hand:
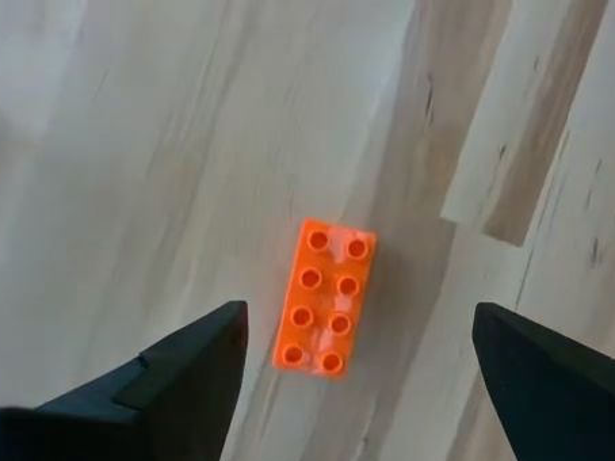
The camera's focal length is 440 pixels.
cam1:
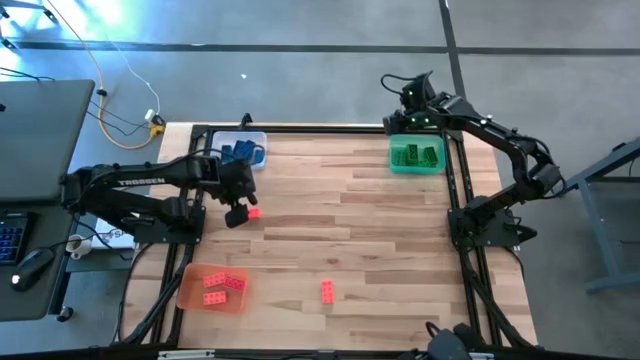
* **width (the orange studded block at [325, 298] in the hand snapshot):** 3.2 cm.
